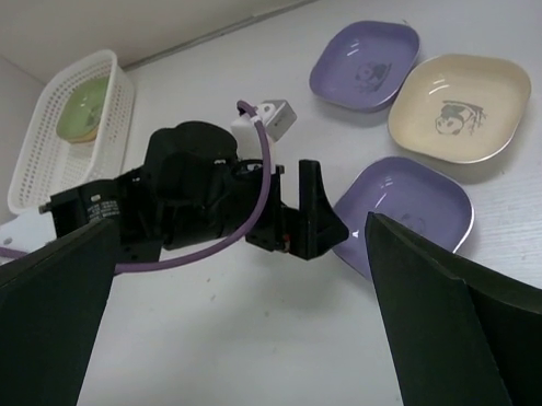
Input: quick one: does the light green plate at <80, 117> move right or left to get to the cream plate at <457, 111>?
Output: Right
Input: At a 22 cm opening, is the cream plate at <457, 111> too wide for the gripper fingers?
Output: Nope
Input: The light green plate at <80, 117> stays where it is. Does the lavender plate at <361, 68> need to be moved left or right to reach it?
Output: Left
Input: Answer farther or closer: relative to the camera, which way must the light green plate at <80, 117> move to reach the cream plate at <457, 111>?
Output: Closer
